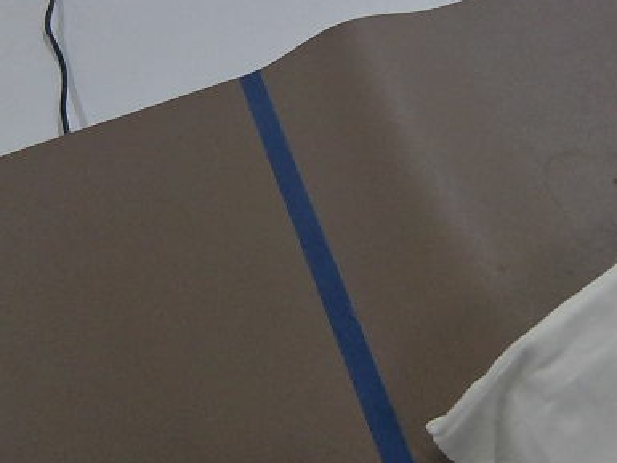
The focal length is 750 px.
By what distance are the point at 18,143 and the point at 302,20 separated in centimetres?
19.8

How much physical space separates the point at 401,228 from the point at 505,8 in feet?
0.411

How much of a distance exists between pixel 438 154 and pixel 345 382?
4.05 inches

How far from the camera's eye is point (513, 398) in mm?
247

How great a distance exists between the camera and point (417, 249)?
0.289 m

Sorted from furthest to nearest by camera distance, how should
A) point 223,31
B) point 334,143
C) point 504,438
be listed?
1. point 223,31
2. point 334,143
3. point 504,438

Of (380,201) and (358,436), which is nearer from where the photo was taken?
(358,436)

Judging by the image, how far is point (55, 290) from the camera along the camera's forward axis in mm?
304

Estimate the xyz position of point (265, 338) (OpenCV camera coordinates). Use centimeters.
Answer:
(-1.6, 4.0, 28.1)

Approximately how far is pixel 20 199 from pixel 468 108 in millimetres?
197

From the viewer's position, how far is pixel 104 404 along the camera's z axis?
27.9 cm

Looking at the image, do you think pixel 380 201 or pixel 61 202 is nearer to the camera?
pixel 380 201

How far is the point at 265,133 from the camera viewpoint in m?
0.325

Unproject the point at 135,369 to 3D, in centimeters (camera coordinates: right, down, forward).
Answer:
(-6.4, 5.1, 28.3)

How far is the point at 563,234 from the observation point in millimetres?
283

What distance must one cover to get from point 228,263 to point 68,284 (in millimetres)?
65

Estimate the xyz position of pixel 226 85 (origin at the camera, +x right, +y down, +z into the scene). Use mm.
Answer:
(-37, -67, 341)

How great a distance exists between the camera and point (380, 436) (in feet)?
0.847

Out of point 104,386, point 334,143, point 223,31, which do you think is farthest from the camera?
point 223,31

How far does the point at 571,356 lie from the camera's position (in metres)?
0.250

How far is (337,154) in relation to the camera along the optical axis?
1.034 feet

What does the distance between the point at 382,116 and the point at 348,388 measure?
0.120m

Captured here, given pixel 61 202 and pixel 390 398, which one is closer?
pixel 390 398
